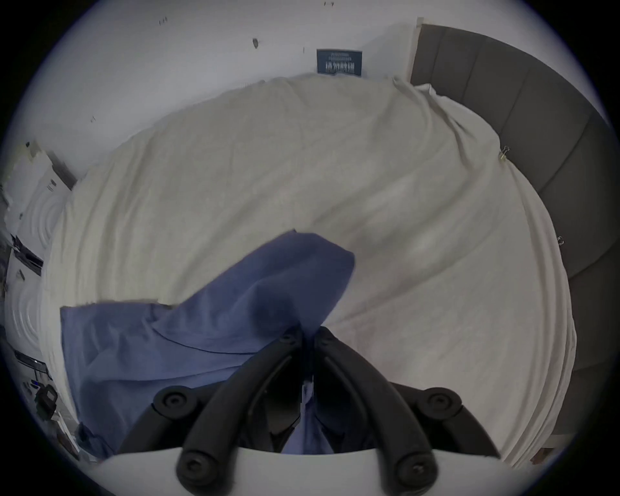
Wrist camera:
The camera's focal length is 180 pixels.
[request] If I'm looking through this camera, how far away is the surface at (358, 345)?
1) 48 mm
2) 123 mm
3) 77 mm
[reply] 2
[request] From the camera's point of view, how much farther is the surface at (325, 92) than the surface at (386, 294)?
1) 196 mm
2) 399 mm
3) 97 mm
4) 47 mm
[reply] 1
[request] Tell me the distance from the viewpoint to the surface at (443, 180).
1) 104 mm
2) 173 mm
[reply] 2
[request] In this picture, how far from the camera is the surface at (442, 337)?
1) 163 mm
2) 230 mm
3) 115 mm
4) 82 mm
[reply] 3
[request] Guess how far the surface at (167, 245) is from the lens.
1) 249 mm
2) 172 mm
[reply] 2
